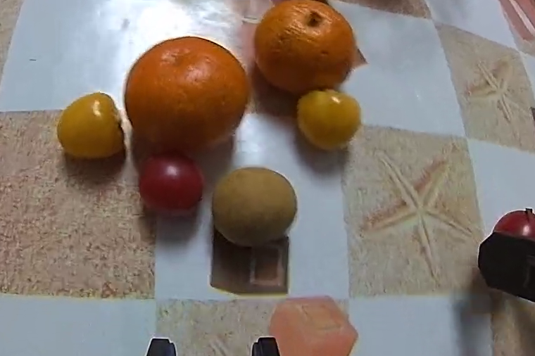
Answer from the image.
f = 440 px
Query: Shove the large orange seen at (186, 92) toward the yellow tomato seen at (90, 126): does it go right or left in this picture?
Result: left
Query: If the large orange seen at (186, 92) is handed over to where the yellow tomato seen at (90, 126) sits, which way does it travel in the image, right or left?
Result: left
